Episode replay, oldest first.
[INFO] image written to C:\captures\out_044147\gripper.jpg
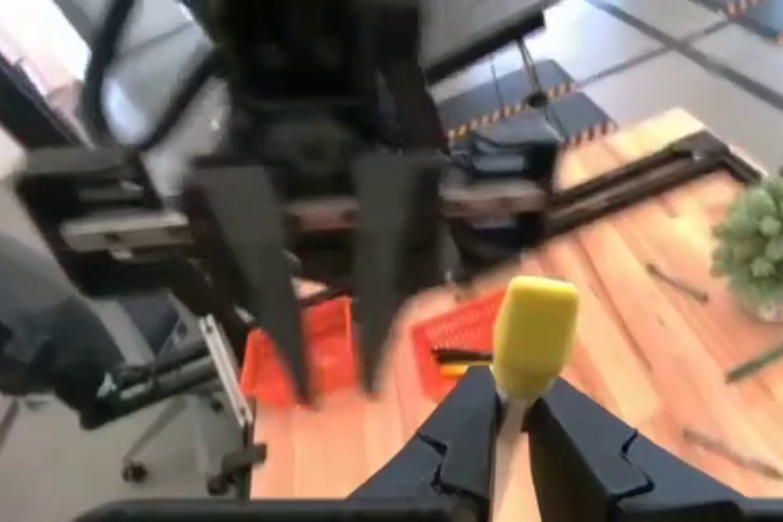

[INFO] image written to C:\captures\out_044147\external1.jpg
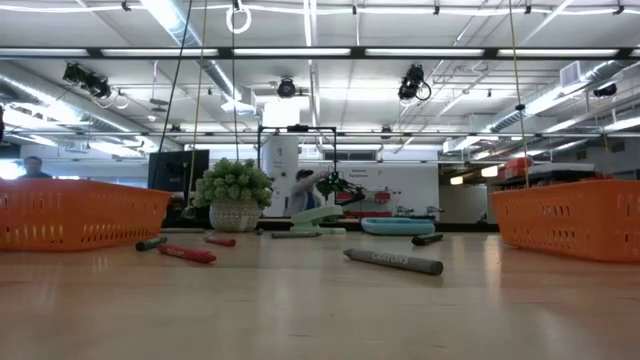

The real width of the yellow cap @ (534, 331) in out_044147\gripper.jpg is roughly 12mm.
